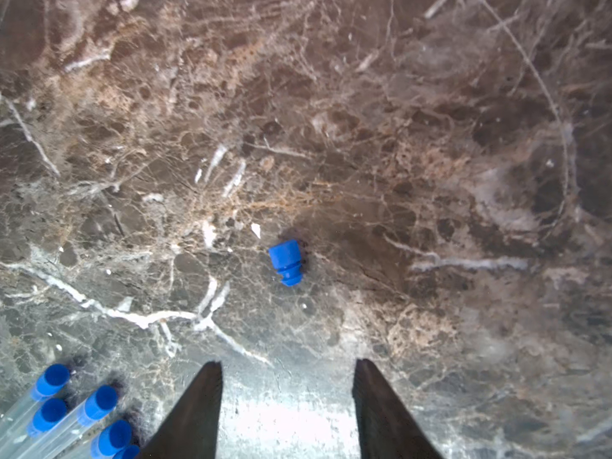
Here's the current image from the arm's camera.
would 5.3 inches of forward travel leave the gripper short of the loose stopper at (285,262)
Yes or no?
no
